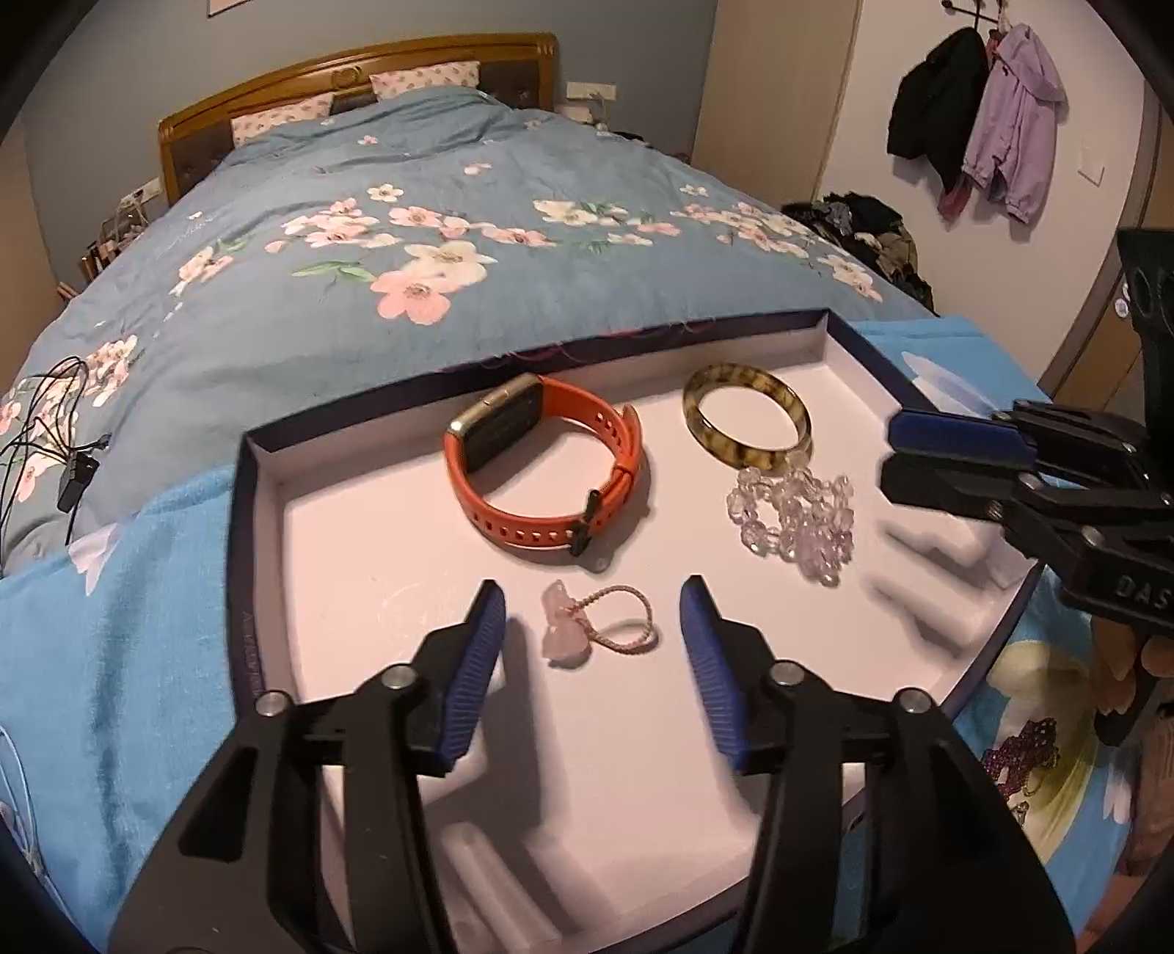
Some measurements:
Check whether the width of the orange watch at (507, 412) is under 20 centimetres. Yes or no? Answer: Yes.
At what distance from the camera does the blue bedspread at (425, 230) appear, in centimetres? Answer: Looks like 44.7 centimetres.
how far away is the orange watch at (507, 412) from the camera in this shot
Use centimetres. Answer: About 16.0 centimetres.
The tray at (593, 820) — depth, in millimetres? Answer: About 96 millimetres.
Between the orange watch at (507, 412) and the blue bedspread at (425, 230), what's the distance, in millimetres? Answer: roughly 422 millimetres
